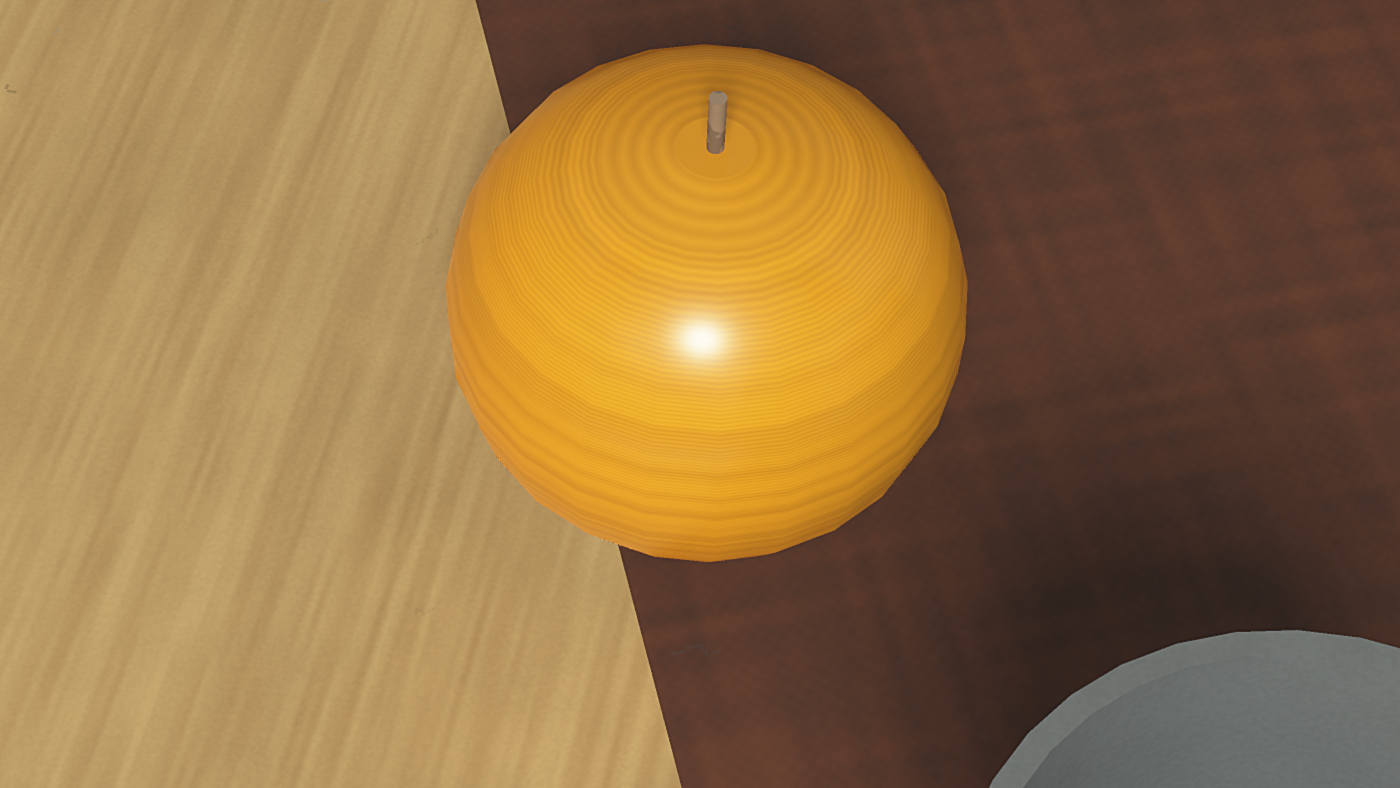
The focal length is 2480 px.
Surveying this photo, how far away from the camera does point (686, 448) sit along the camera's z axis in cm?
34.0

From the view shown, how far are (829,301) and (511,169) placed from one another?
0.051 metres

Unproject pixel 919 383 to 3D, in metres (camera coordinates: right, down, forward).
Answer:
(0.031, -0.001, 0.351)

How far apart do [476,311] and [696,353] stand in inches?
1.41

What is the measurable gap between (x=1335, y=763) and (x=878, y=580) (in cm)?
11.4

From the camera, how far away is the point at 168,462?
39.6cm

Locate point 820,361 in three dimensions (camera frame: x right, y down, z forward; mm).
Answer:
(16, -4, 338)

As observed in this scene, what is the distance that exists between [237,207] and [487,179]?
0.083m

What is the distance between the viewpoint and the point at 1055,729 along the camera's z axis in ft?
0.863

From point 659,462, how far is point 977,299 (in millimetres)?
97

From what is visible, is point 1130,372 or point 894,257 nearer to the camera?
point 894,257

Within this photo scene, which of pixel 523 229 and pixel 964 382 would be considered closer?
pixel 523 229

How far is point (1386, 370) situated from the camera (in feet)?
1.356

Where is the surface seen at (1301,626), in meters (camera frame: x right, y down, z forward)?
(0.093, 0.036, 0.385)

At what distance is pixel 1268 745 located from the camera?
0.926 ft

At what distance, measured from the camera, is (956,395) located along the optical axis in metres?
0.408

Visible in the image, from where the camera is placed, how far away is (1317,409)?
408mm

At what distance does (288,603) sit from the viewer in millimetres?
382

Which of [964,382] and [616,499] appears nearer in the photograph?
[616,499]

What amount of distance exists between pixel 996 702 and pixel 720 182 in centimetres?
9.4

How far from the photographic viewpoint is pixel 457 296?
14.12 inches
